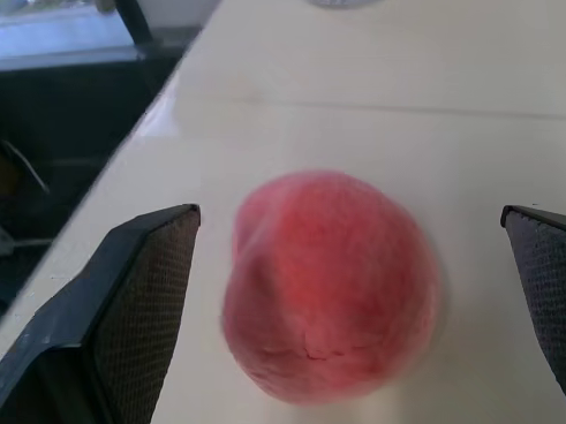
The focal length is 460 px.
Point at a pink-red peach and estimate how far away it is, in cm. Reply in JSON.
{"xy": [327, 302], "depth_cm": 11.4}
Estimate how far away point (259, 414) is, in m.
0.138
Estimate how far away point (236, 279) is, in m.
0.129
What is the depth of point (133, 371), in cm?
6.8
